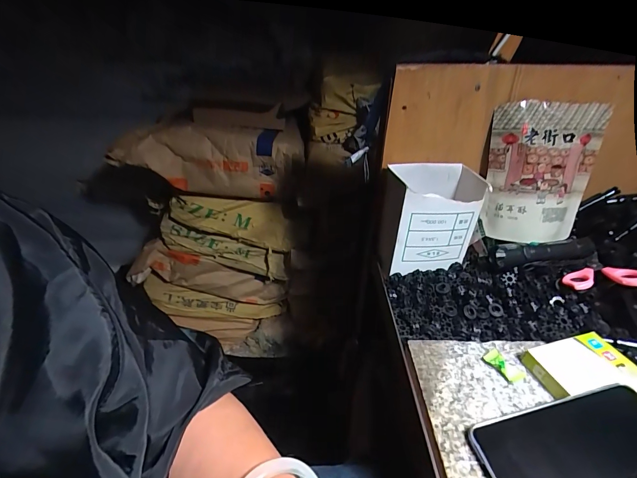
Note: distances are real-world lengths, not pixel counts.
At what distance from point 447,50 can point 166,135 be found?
30.01 inches

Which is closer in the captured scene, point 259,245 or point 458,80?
point 458,80

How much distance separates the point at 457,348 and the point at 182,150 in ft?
2.848

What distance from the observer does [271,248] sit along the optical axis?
1071 mm

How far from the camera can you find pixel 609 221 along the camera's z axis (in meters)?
0.522

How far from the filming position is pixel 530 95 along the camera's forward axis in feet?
1.515

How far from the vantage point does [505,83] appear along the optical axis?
44.7 cm

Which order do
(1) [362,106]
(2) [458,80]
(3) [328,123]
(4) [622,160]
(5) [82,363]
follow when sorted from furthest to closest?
1. (3) [328,123]
2. (1) [362,106]
3. (4) [622,160]
4. (2) [458,80]
5. (5) [82,363]

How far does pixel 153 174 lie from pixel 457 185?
81.5 cm

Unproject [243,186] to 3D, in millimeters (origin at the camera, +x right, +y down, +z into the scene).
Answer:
(-221, -153, 970)

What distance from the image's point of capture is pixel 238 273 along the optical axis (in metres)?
1.214

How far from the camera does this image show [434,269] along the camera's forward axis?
0.509 meters

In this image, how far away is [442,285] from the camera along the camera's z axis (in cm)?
46.1

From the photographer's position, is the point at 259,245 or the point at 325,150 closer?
the point at 325,150

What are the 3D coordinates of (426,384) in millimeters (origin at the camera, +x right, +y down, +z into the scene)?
(111, 150, 340)

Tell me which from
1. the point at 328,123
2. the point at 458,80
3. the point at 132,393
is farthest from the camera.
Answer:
the point at 328,123

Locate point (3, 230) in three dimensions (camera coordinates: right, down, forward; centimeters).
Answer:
(-14.2, -0.4, 14.8)

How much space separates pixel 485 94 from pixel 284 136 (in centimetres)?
64.7

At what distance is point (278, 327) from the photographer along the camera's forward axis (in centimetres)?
133.7

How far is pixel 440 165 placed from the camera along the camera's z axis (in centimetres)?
50.6

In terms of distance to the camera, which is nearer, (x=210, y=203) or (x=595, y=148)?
(x=595, y=148)

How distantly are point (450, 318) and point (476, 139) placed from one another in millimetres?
264

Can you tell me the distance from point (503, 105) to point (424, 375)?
37.7 centimetres
